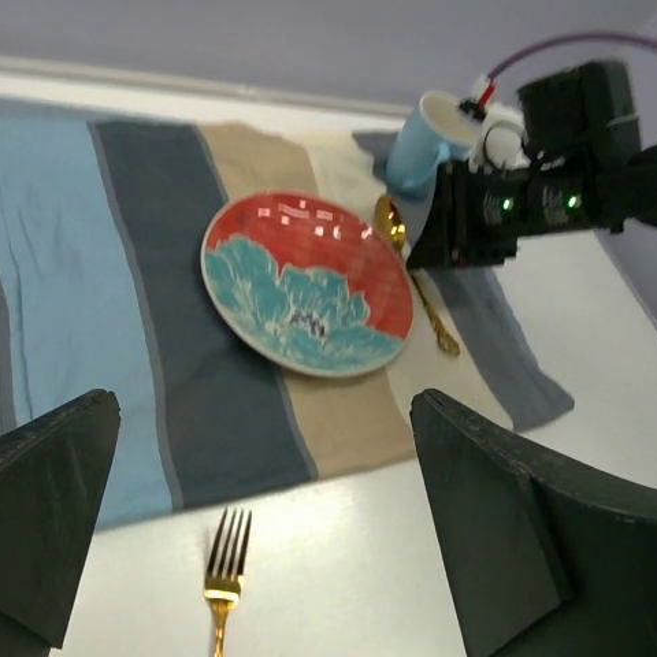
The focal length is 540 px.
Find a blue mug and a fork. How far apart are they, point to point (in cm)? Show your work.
Blue mug: pixel (430, 137), depth ~ 58.3 cm
Fork: pixel (223, 568), depth ~ 37.4 cm
Gap in the image plane ~ 43.0 cm
Depth gap = 58.3 - 37.4 = 20.9 cm
Distance = sqrt(gap in the image plane**2 + depth gap**2) = sqrt(43.0**2 + 20.9**2) = 47.8 cm
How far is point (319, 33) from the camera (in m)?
0.637
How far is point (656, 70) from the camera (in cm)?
74.7
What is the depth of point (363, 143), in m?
0.680
